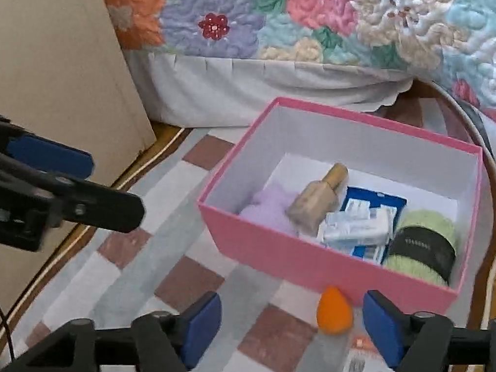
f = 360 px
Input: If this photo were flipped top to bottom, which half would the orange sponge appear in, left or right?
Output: Right
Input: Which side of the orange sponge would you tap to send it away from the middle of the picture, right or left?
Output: Left
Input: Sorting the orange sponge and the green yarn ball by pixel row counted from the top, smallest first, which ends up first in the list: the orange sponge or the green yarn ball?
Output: The green yarn ball
